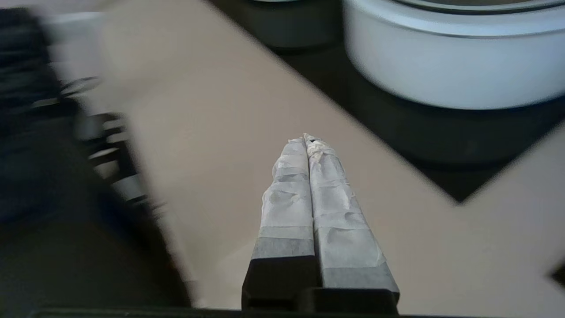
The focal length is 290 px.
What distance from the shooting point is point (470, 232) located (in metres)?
0.263

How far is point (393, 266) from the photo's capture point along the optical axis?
0.261 meters

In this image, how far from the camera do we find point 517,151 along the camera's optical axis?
30.1 cm

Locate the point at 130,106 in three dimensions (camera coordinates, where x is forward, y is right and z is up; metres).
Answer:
(0.514, -0.279, 0.099)

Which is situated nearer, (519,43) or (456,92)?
(519,43)

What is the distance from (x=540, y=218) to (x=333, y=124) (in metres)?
0.228

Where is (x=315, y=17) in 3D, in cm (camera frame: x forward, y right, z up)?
(51.9, 5.8, 26.3)

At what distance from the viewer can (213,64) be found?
521 mm

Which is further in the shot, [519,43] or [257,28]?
[257,28]

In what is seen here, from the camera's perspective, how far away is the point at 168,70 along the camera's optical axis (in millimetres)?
549

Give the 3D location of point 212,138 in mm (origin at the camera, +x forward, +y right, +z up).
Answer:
(409, -104, 32)

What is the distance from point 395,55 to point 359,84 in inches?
3.10

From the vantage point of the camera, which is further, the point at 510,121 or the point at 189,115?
the point at 189,115

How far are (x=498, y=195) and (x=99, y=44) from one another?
2.821 feet

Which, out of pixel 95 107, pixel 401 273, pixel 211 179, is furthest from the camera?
pixel 95 107

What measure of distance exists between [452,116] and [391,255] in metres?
0.193

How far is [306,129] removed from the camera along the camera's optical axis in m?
0.374

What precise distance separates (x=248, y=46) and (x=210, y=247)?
37.3 cm

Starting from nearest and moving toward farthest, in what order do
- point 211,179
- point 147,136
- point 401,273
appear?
point 401,273, point 211,179, point 147,136

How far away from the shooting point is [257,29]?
549 millimetres

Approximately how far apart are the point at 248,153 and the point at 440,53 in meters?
0.247

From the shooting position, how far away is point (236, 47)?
0.533 metres

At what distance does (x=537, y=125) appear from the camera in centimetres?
31.1
